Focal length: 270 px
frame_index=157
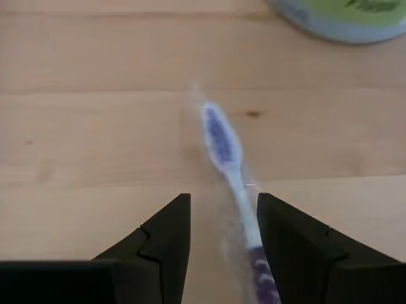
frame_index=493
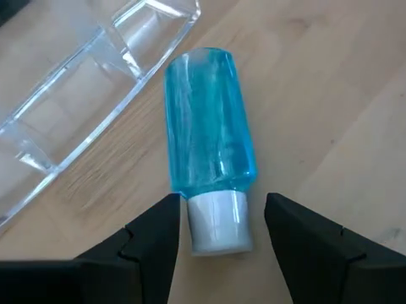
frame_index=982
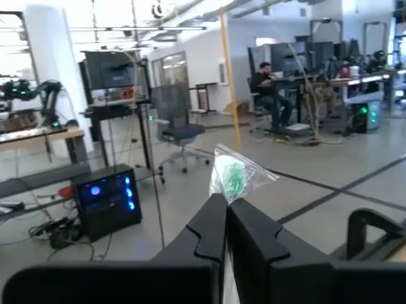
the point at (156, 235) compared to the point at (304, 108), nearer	the point at (156, 235)
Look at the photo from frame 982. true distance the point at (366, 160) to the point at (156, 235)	245.4 centimetres
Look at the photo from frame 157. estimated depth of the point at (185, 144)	12.2 centimetres
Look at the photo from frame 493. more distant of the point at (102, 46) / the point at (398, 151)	the point at (102, 46)
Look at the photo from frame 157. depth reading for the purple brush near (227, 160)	12.1 centimetres
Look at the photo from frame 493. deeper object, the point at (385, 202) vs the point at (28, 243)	the point at (28, 243)
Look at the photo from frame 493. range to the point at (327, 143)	10.6 centimetres
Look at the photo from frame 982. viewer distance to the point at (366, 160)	306.9 centimetres
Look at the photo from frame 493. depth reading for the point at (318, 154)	10.5 centimetres
